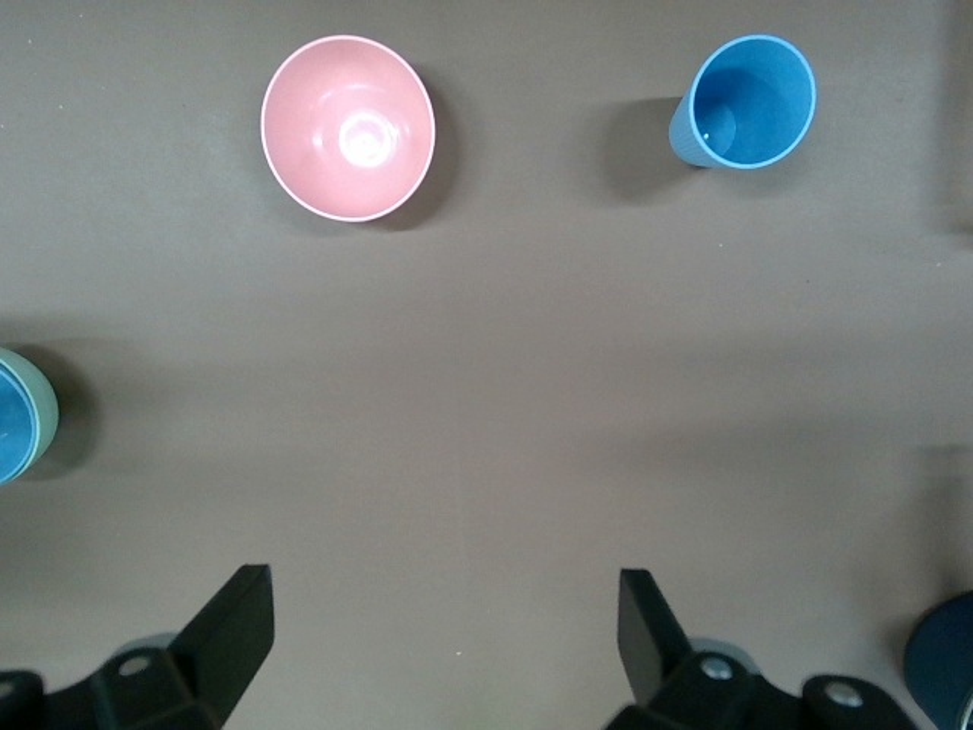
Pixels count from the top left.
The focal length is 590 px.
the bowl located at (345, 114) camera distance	0.49 metres.
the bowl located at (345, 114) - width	0.13 metres.
